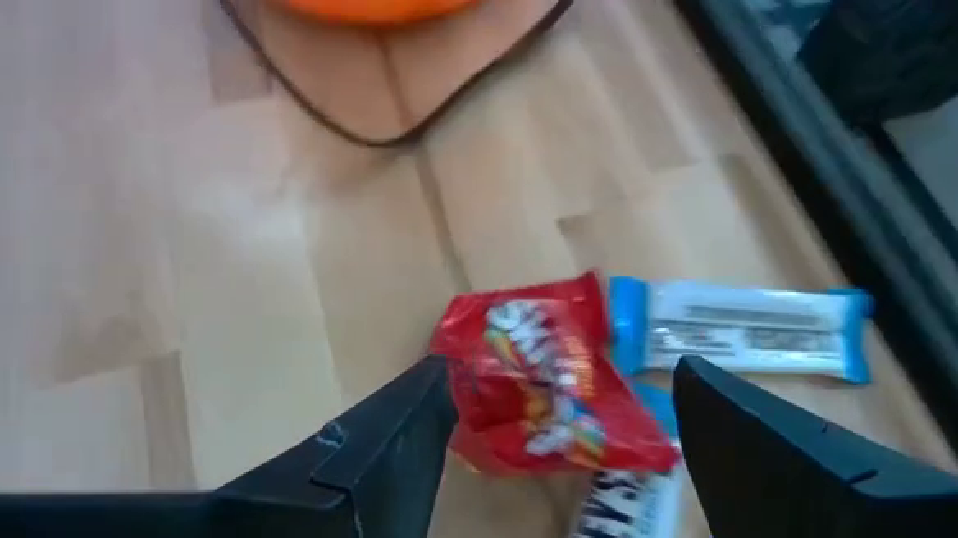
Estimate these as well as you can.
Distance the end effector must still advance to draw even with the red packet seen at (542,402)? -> 32 millimetres
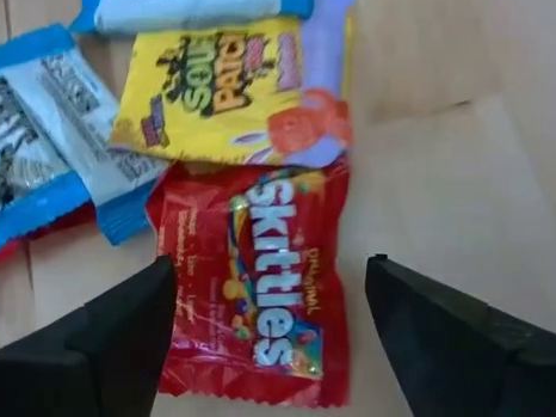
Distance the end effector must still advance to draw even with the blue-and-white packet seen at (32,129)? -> 38 millimetres
